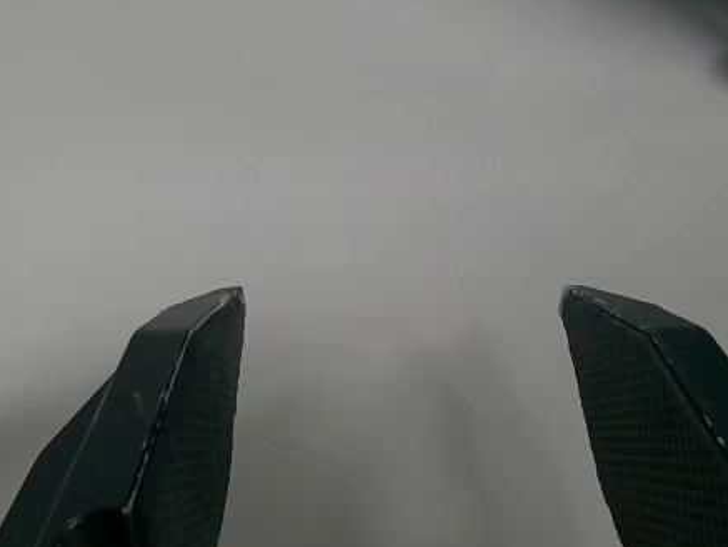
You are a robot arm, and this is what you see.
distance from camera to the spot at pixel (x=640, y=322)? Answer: 3.2 inches
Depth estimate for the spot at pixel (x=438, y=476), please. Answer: 4.5 inches
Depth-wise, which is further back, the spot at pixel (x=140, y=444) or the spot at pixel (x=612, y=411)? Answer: the spot at pixel (x=612, y=411)
